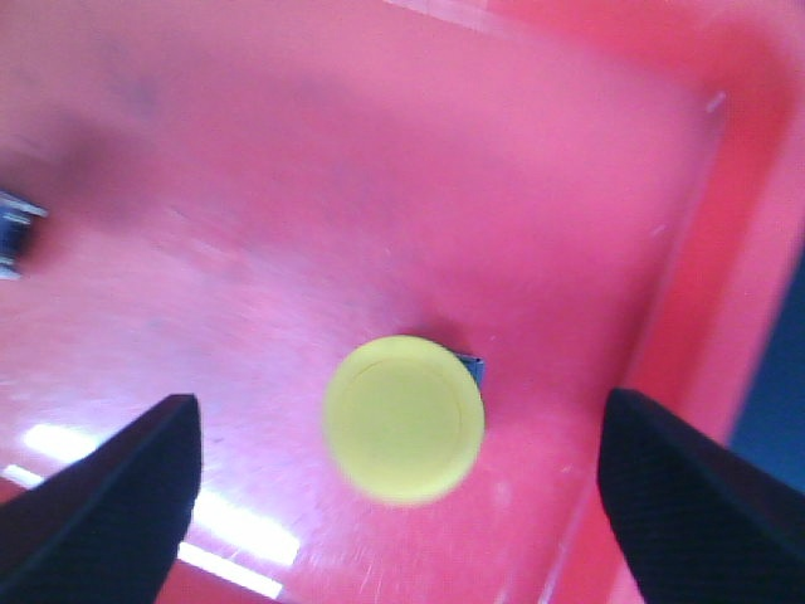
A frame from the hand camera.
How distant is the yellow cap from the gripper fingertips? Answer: About 30 mm.
